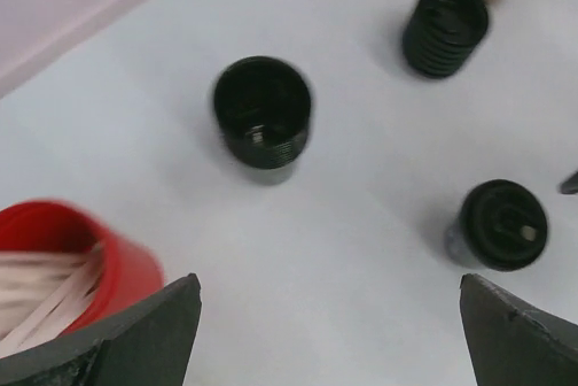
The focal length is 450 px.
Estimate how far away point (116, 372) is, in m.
0.091
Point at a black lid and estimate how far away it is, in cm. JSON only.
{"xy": [504, 218], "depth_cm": 42.2}
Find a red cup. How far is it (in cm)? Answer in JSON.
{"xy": [37, 226], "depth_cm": 37.3}
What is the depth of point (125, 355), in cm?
9.5
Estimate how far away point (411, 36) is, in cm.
52.9
